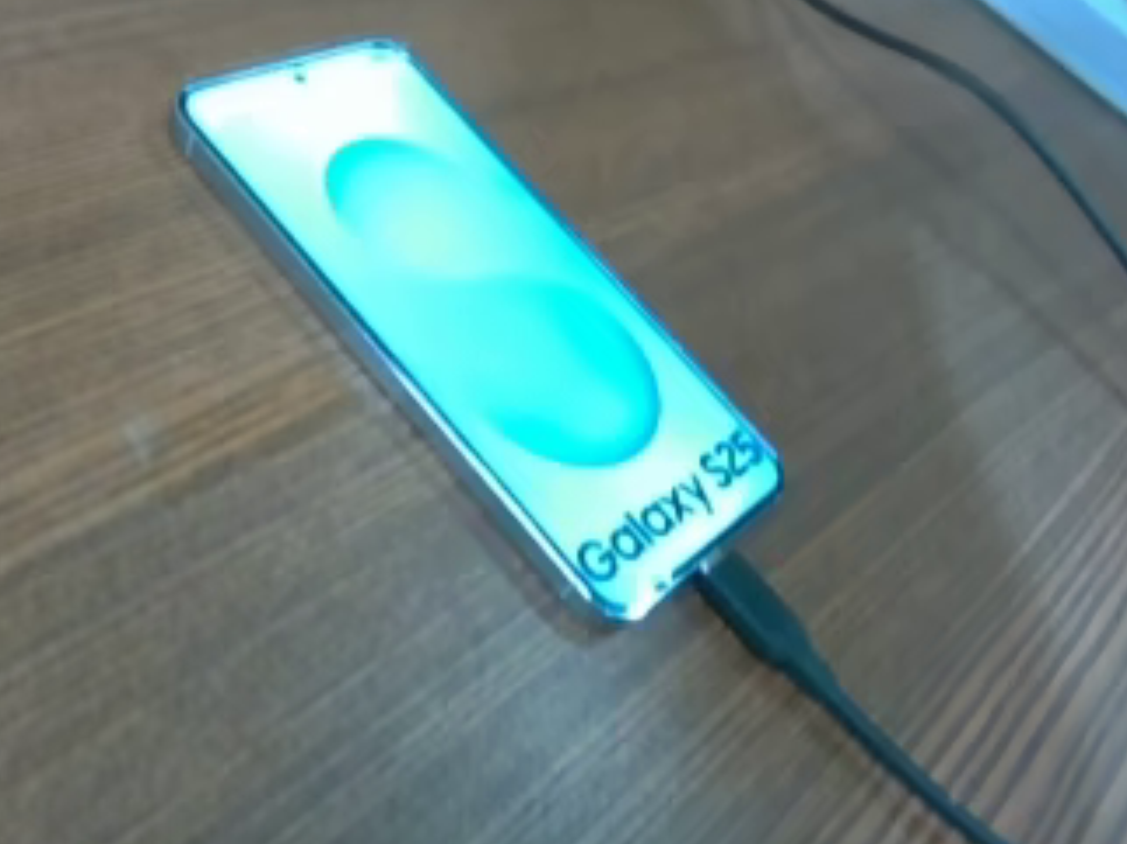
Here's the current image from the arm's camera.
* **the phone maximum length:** 0.146 m
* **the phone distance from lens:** 0.235 m
